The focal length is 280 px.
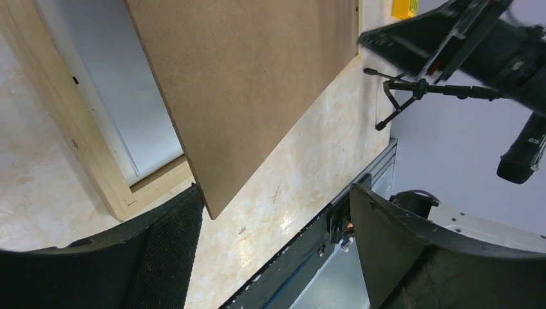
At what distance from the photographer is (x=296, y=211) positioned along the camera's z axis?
0.413 metres

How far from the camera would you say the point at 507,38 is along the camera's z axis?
261 millimetres

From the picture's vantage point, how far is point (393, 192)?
2.821 feet

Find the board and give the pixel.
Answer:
[257, 84]

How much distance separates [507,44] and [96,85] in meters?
0.350

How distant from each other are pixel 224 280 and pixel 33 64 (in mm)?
263

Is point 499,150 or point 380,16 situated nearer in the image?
point 380,16

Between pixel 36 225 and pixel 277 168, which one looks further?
pixel 277 168

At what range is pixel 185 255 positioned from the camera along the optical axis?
11.6 cm

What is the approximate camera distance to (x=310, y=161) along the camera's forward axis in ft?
1.363

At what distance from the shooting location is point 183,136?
0.413ft

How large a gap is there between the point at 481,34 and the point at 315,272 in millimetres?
425

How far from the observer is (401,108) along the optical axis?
1.883 ft

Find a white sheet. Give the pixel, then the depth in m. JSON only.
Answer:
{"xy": [116, 96], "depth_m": 0.183}

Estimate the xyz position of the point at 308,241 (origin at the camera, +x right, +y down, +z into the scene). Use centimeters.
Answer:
(5.2, 14.4, 46.3)

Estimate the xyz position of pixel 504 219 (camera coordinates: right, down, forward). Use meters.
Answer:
(0.580, 0.167, 0.703)

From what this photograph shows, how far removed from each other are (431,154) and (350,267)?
1.232ft

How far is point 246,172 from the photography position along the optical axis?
18.4cm

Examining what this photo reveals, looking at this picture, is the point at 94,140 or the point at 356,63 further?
the point at 356,63
